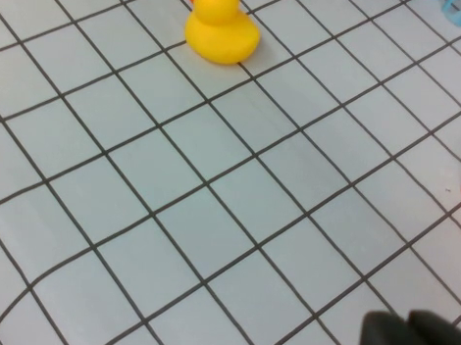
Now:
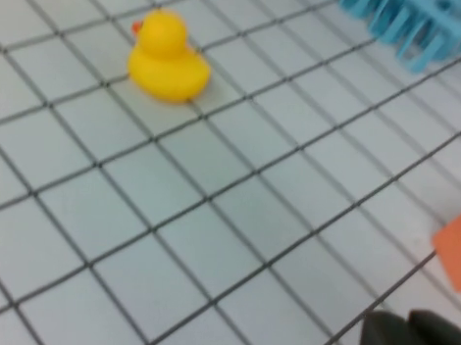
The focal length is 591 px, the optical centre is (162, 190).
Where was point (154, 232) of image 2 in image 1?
[208, 186]
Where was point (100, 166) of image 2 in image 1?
[161, 127]
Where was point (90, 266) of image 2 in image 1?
[154, 215]
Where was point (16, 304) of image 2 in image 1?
[95, 247]
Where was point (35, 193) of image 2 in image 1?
[106, 152]
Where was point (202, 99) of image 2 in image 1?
[253, 61]
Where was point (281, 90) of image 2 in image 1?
[328, 48]
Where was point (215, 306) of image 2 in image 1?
[260, 249]
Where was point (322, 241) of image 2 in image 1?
[359, 192]
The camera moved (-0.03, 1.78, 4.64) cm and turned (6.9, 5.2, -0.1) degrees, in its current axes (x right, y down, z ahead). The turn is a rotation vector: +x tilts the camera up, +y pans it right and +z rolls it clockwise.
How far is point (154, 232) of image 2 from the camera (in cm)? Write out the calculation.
Match in image 1: (208, 186)
Lens distortion: small
Without the rotation = (208, 186) rotated by (-6.9, -5.2, 0.1) degrees = (154, 257)
Disparity in y = 257 − 232 = 25 px
Pixels from centre = 257 − 190 = 67 px
Depth = (focal length × move down − pixels from centre × move ahead) ÷ disparity = (591 × 1.78 − 67 × 4.64) ÷ 25 = (1051.98 − 310.88) ÷ 25 = 741.1 ÷ 25 = 29.6 cm
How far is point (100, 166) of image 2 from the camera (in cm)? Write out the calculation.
Match in image 1: (161, 127)
Lens distortion: small
Without the rotation = (161, 127) rotated by (-6.9, -5.2, 0.1) degrees = (107, 198)
Disparity in y = 198 − 166 = 32 px
Pixels from centre = 198 − 190 = 8 px
Depth = (focal length × move down − pixels from centre × move ahead) ÷ disparity = (591 × 1.78 − 8 × 4.64) ÷ 32 = (1051.98 − 37.12) ÷ 32 = 1014.86 ÷ 32 = 31.7 cm
